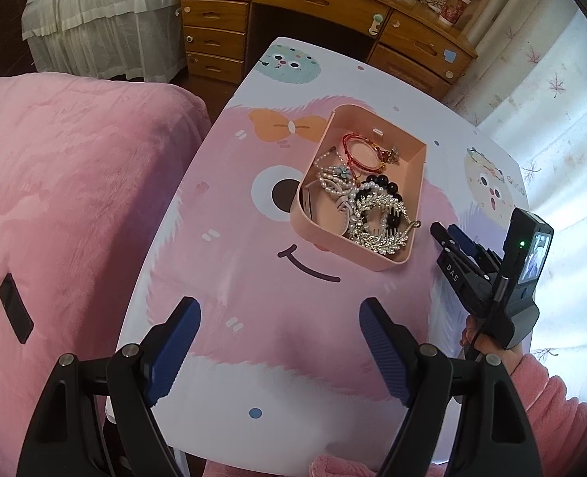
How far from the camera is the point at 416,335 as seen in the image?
0.252m

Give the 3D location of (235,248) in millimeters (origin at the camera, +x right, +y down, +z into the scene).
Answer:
(-58, 11, 243)

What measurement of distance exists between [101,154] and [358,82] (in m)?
0.513

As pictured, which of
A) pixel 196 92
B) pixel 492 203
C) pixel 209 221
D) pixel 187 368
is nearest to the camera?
pixel 187 368

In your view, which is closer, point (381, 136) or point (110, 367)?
point (110, 367)

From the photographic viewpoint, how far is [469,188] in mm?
340

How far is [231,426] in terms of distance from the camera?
0.624ft

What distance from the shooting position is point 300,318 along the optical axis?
9.28 inches

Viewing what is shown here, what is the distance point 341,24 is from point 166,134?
0.716 m

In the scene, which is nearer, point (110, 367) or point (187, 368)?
point (110, 367)

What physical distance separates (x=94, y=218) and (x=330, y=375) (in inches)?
18.40

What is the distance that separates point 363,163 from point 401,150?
0.064 metres

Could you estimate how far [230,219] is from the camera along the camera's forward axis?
0.250 metres

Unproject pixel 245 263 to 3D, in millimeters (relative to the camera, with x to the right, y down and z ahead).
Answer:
(-47, 25, 241)

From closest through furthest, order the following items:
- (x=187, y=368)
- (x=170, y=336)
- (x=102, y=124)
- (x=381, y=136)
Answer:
1. (x=170, y=336)
2. (x=187, y=368)
3. (x=381, y=136)
4. (x=102, y=124)

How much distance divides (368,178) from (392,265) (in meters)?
0.112

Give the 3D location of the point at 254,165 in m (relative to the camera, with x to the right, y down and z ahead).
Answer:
(-0.045, -0.084, 0.273)

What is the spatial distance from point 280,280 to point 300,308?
0.112 ft

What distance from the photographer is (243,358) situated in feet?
0.703

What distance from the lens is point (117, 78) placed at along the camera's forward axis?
94.1 cm

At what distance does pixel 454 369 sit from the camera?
0.220 feet

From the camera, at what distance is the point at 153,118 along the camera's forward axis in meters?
0.420

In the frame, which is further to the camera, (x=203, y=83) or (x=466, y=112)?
(x=203, y=83)
